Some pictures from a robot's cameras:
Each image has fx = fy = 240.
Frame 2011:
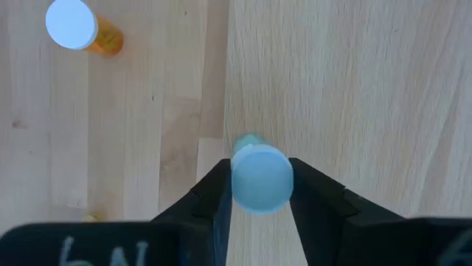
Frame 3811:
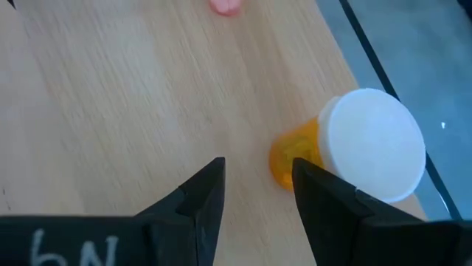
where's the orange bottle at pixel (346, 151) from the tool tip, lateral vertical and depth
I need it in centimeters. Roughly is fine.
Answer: Right: 3 centimeters, then up: 2 centimeters, then back: 2 centimeters.
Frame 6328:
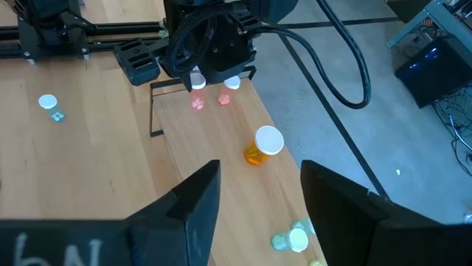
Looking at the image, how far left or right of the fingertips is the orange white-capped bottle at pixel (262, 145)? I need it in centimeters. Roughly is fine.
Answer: Right: 3 centimeters.
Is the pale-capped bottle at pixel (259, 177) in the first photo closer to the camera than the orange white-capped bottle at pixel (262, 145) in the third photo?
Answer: Yes.
